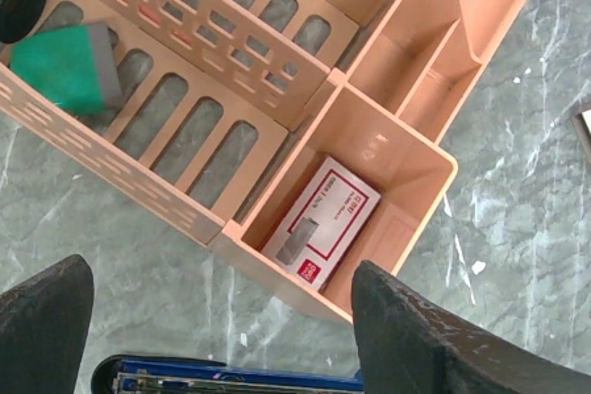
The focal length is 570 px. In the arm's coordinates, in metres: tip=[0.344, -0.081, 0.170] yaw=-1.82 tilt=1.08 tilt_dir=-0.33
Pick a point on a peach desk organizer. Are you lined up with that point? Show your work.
Peach desk organizer: at (410, 23)
Where the gripper would land if lowered vertically: (187, 289)
Error right in the picture ≈ 0.114 m
Error up in the picture ≈ 0.144 m
Picture right, in the arm's axes = (cos(yaw), sin(yaw)) = (cos(-1.82), sin(-1.82)) = (-0.247, -0.969)
Picture up, in the arm's axes = (-sin(yaw), cos(yaw)) = (0.969, -0.247)
Move = error right × picture right + error up × picture up = 0.114 × (-0.247, -0.969) + 0.144 × (0.969, -0.247) = (0.111, -0.146) m
Goal = tip + move = (0.344, -0.081) + (0.111, -0.146) = (0.455, -0.227) m
Length of the move = √(0.111² + (-0.146)²) = 0.183 m
Lined up (within 0.02 m)? 0.183 ≥ 0.02, so no
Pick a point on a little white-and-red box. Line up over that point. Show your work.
Little white-and-red box: at (332, 210)
Where the gripper would land if lowered vertically: (187, 289)
Error right in the picture ≈ 0.076 m
Error up in the picture ≈ 0.043 m
Picture right, in the arm's axes = (cos(yaw), sin(yaw)) = (cos(-1.82), sin(-1.82)) = (-0.247, -0.969)
Picture up, in the arm's axes = (-sin(yaw), cos(yaw)) = (0.969, -0.247)
Move = error right × picture right + error up × picture up = 0.076 × (-0.247, -0.969) + 0.043 × (0.969, -0.247) = (0.023, -0.084) m
Goal = tip + move = (0.344, -0.081) + (0.023, -0.084) = (0.367, -0.165) m
Length of the move = √(0.023² + (-0.084)²) = 0.087 m
Lined up already (within 0.02 m)? 0.087 ≥ 0.02, so no
